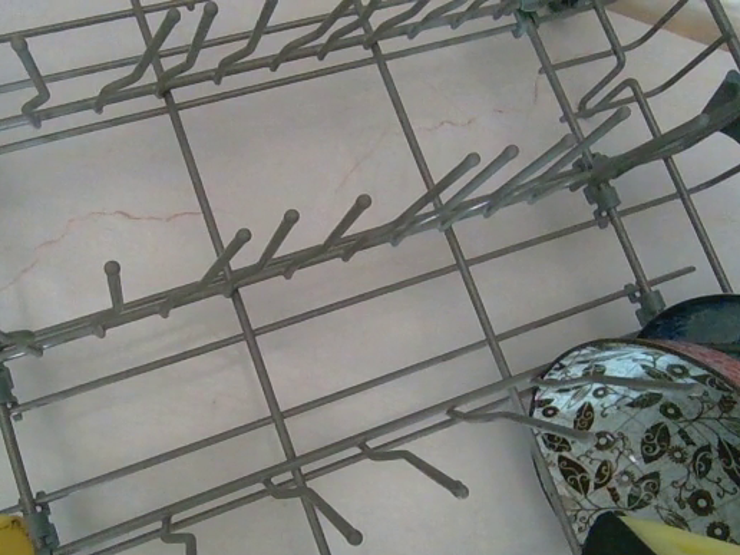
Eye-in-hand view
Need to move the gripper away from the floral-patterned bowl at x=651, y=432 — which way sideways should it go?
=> left
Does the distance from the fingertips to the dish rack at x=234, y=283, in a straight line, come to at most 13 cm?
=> no
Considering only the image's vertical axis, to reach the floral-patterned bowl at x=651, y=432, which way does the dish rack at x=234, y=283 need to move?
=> down
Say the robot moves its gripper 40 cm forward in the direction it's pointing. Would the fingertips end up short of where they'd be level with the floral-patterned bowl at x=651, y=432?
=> no
